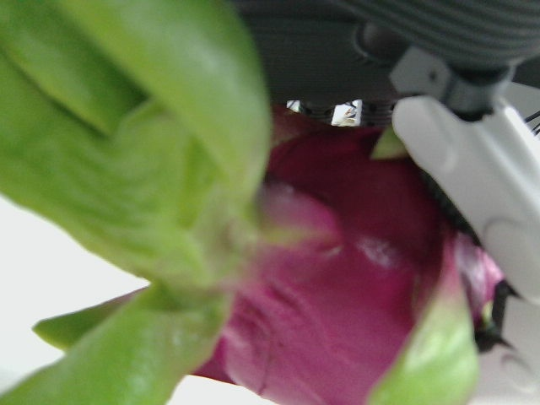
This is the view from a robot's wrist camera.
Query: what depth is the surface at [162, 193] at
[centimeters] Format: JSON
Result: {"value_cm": 8.1}
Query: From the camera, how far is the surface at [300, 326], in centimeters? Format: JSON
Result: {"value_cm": 10.0}
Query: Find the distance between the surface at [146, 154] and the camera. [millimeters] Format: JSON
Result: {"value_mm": 79}
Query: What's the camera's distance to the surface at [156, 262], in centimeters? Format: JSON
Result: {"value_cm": 8.6}
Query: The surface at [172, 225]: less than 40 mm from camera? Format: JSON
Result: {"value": false}
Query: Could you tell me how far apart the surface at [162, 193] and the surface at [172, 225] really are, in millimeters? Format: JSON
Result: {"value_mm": 7}
